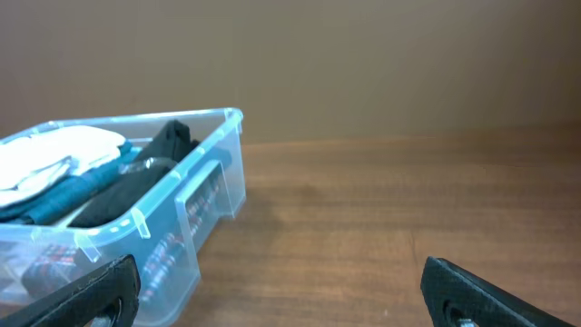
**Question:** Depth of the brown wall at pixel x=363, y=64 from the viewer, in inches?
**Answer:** It's roughly 21.0 in from the lens.

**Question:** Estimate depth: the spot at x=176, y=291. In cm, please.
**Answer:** I'd say 28.5 cm.

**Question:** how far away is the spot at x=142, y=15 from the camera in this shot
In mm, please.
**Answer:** I'd estimate 542 mm.

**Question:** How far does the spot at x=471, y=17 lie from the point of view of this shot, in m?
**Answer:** It's roughly 0.474 m from the lens.

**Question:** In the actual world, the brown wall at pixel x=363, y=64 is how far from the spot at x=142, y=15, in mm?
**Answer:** Around 419 mm.

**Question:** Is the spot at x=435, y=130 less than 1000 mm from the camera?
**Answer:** yes

